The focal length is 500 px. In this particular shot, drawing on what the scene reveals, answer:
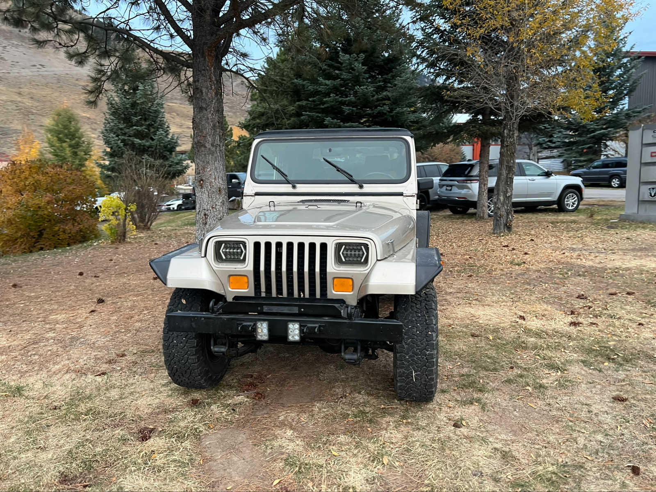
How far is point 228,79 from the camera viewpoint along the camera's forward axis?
10789 mm

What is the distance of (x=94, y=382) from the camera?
3869 mm

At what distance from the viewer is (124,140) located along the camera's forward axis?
24.6m

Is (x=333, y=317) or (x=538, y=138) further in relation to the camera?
(x=538, y=138)

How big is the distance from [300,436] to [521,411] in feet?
4.89

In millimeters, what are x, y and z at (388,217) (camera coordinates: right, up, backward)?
(450, 215, -3691)

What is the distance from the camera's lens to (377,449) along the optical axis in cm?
289

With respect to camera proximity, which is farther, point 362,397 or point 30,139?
point 30,139

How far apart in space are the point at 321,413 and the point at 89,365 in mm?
2186

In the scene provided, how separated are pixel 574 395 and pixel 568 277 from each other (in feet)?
12.4

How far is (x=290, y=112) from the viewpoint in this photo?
45.6 ft

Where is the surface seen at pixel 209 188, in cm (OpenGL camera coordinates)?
(-199, 96, -834)

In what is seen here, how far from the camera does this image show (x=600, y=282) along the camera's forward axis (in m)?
6.54

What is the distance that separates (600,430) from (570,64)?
29.5ft

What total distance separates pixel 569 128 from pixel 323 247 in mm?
28320

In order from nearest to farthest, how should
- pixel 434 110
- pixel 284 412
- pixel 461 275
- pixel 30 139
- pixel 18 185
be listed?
pixel 284 412 → pixel 461 275 → pixel 18 185 → pixel 434 110 → pixel 30 139

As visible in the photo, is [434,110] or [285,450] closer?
[285,450]

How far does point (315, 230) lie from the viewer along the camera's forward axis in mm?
3053

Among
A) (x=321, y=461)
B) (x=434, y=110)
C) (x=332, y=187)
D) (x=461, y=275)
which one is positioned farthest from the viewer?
(x=434, y=110)

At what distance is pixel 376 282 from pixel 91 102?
369 inches

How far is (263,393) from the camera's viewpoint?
3.63 meters

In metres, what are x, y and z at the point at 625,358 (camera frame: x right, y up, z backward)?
(2.45, -0.93, -4.09)

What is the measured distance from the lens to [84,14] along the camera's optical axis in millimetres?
8625
